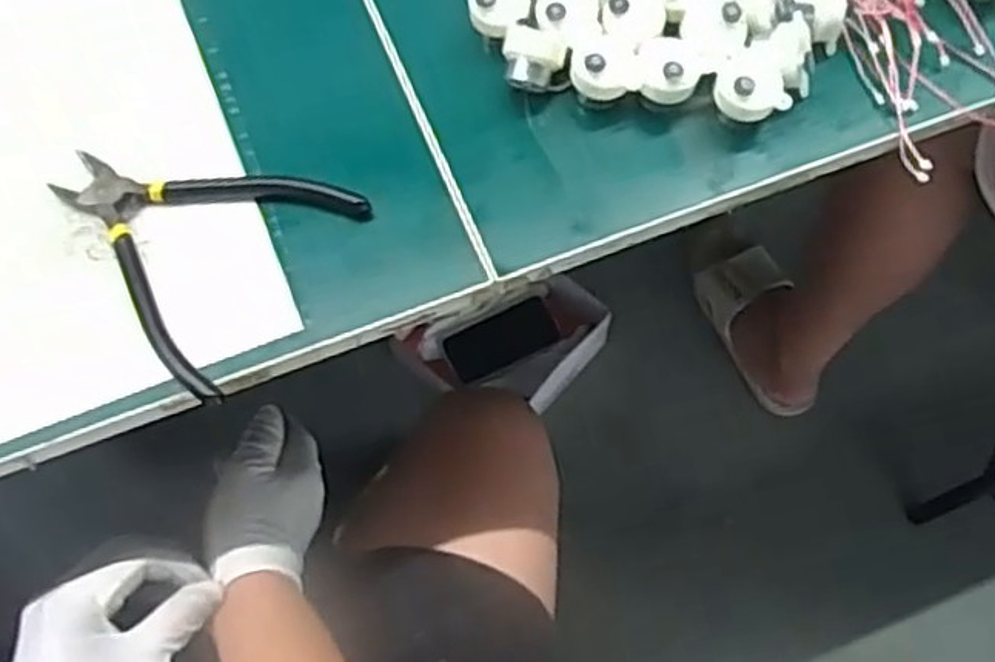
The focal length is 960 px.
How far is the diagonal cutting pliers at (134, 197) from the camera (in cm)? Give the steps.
Edge pixels: (48, 185), (372, 216)
Physical size across the line of sight ≈ 15.9 cm
Apparent size = sqrt((372 - 48)^2 + (216 - 185)^2) = 325 px
Distance = focal length * physical size / apparent size = 960 * 15.9 / 325 = 47.0 cm
